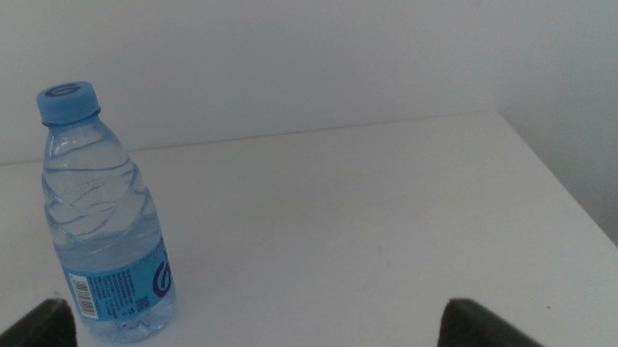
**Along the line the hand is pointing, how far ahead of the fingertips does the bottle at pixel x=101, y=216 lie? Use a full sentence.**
The gripper's remaining advance to be level with the bottle at pixel x=101, y=216 is 21.2 centimeters.

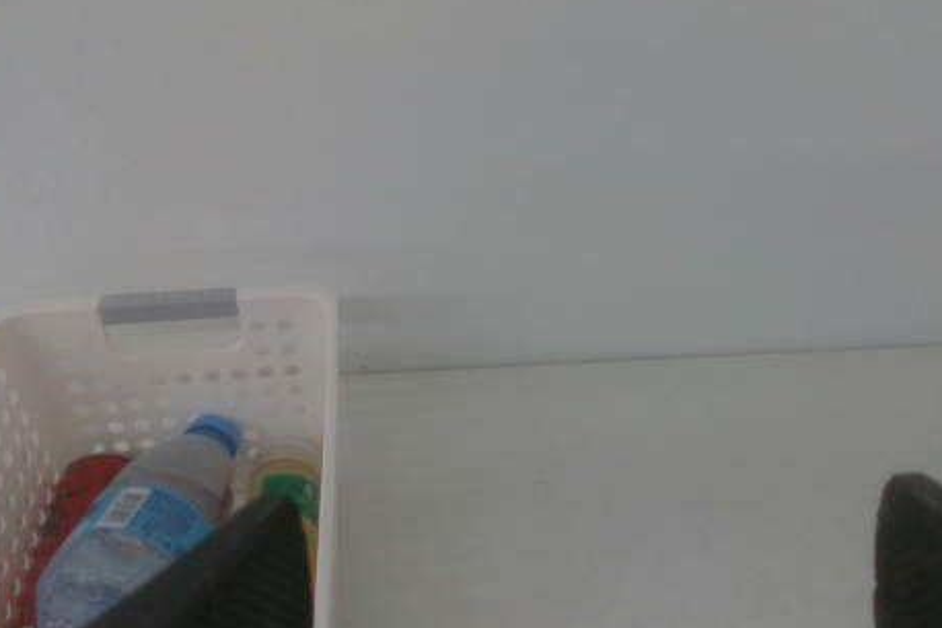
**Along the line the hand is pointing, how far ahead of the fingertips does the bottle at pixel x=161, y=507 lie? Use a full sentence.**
The gripper's remaining advance to be level with the bottle at pixel x=161, y=507 is 28.8 centimeters.

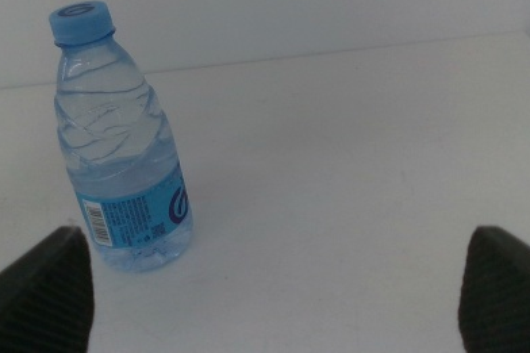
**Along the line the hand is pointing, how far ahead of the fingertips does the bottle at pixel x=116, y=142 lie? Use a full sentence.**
The gripper's remaining advance to be level with the bottle at pixel x=116, y=142 is 21.3 centimeters.

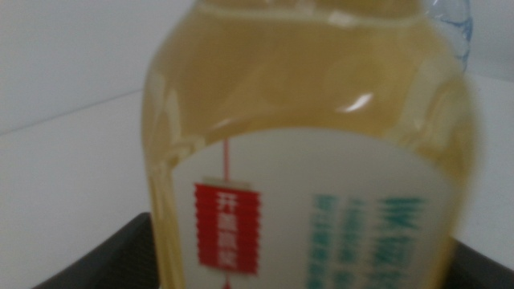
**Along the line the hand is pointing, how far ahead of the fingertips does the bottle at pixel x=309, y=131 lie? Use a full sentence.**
The gripper's remaining advance to be level with the bottle at pixel x=309, y=131 is 19.6 centimeters.

